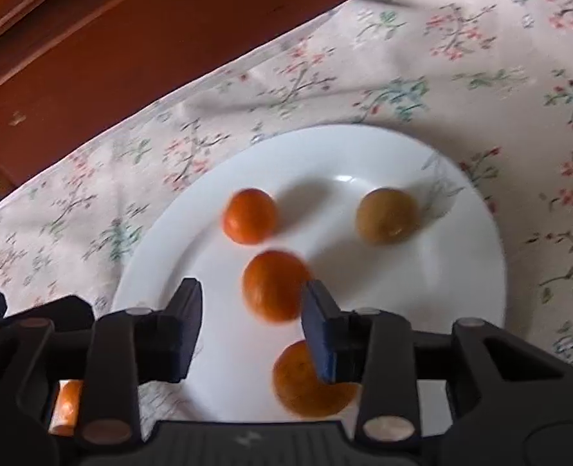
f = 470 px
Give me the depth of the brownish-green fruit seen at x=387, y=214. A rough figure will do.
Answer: 21 centimeters from the camera.
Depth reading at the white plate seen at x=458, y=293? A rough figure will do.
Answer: Estimated at 19 centimeters.
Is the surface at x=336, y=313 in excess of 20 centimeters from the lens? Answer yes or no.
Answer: No
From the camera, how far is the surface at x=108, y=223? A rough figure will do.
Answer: The camera is 33 centimeters from the surface at x=108, y=223.
